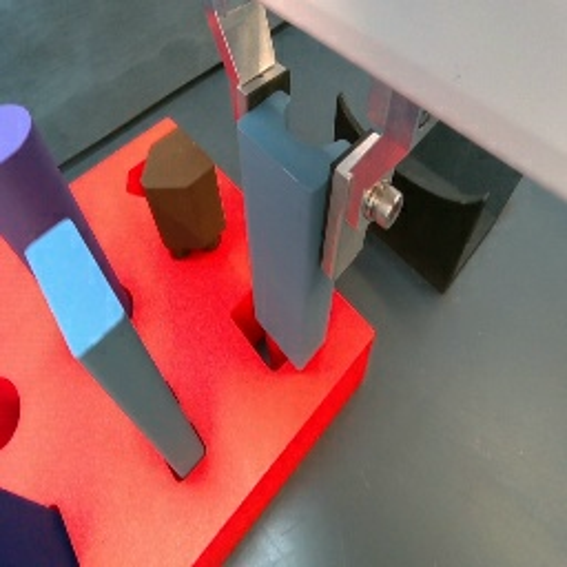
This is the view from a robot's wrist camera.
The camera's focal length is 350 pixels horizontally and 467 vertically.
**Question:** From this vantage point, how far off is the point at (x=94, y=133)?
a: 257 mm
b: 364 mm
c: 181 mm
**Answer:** b

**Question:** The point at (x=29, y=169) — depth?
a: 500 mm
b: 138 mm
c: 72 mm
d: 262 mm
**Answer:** b

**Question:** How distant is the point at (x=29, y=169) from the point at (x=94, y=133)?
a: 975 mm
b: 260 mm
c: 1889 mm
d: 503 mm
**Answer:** b

